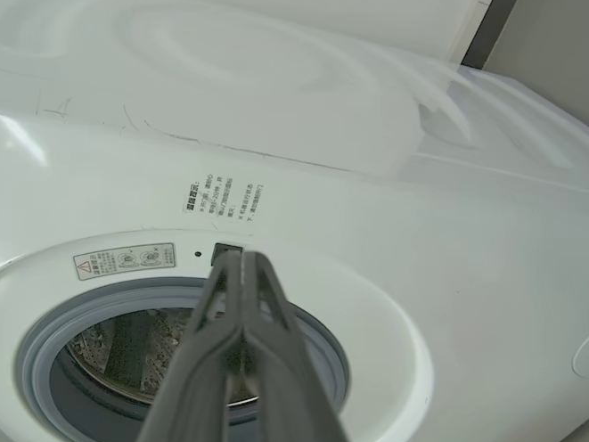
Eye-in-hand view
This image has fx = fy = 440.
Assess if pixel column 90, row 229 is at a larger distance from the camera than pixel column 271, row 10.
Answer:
no
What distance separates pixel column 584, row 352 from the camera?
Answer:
45.3 centimeters
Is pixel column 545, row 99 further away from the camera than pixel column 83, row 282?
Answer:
yes
